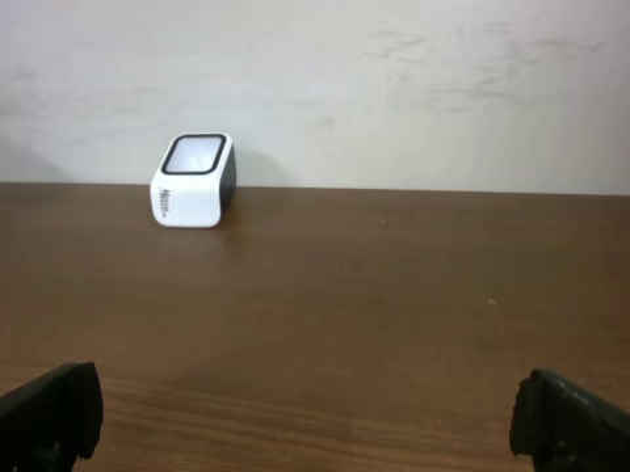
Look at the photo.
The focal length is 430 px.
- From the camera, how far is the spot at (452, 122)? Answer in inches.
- Estimated at 22.3 inches.
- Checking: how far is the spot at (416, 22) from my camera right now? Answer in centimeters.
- 51.4 centimeters.
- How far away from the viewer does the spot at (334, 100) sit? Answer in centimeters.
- That's 57.5 centimeters.
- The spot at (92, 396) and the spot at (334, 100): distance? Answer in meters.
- They're about 0.533 meters apart.
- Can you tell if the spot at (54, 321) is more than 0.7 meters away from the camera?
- no
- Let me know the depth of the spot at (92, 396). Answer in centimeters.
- The spot at (92, 396) sits about 9.5 centimeters away.
